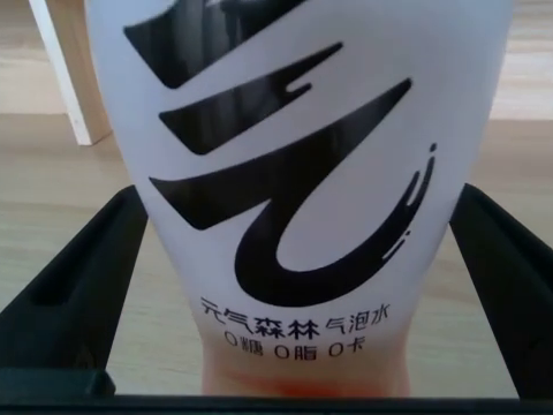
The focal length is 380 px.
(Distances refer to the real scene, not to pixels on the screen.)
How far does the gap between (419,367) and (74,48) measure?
43.6cm

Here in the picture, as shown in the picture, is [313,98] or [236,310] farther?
[236,310]

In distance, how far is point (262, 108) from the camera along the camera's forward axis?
51 millimetres

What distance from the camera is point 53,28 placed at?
1.215 ft

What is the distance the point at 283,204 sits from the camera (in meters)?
0.058

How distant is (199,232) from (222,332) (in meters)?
0.026

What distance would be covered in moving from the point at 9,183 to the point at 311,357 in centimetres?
38.4

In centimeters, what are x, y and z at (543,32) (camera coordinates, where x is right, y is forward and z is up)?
(24.6, 34.9, 16.1)

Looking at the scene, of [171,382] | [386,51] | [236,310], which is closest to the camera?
[386,51]

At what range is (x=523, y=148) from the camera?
34.1cm

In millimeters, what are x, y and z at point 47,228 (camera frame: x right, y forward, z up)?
(-174, 284, -16)

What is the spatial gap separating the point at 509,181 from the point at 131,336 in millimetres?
293

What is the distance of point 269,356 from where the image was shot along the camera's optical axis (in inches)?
3.06

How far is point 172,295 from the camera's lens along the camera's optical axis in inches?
8.55

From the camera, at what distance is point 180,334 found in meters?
0.193

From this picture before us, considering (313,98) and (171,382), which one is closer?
(313,98)

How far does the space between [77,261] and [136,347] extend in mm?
122

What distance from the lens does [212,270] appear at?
0.227 feet

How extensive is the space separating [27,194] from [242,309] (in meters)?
0.341

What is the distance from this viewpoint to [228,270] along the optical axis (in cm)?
6.8

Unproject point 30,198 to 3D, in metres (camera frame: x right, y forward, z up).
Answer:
(-0.215, 0.327, 0.008)

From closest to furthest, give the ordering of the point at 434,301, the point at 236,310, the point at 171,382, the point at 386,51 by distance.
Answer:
1. the point at 386,51
2. the point at 236,310
3. the point at 171,382
4. the point at 434,301

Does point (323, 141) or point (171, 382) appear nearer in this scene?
point (323, 141)
